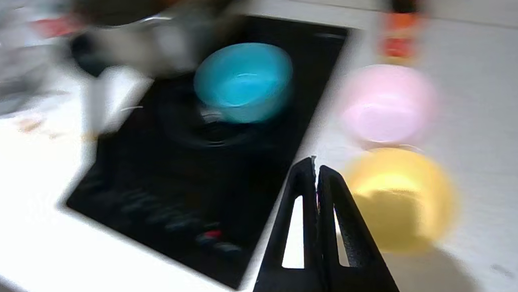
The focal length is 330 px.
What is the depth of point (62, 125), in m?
0.537
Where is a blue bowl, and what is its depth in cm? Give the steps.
Location: (243, 81)
Edge pixels: (243, 43), (243, 123)
Size in the image = 123 − 43 = 80 px
Real size ≈ 11.6 cm
Depth = focal length × real size ÷ size in the image = 330 × 11.6 ÷ 80 = 47.9 cm
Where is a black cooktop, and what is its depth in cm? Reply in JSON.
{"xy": [170, 190], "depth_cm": 44.4}
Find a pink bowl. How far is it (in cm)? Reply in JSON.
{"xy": [386, 103], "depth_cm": 44.4}
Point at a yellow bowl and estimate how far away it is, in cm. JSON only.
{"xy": [401, 198], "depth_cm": 37.6}
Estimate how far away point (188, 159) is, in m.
0.462
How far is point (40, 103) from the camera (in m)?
0.571
